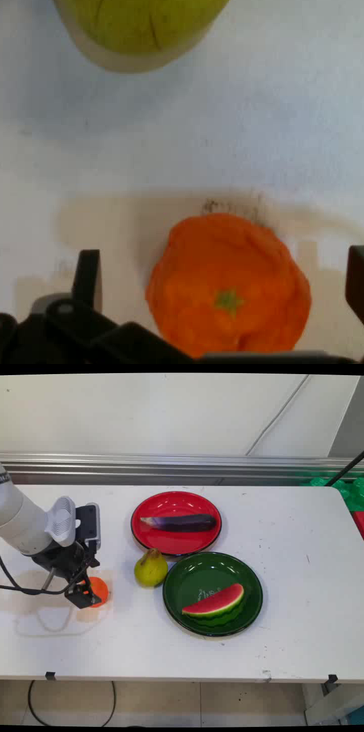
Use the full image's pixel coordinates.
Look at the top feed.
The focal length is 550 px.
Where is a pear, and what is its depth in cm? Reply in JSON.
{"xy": [142, 0], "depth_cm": 18.3}
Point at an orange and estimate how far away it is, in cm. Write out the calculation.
Location: (228, 284)
Opposite edges: (146, 289), (306, 277)
Apparent size = √((306 - 146)² + (289 - 277)²) = 160 px
Real size ≈ 6.3 cm
Distance from the camera = focal length · real size / apparent size = 550 · 6.3 / 160 = 21.7 cm
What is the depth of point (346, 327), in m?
0.23
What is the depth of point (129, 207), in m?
0.25
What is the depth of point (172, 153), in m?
0.25
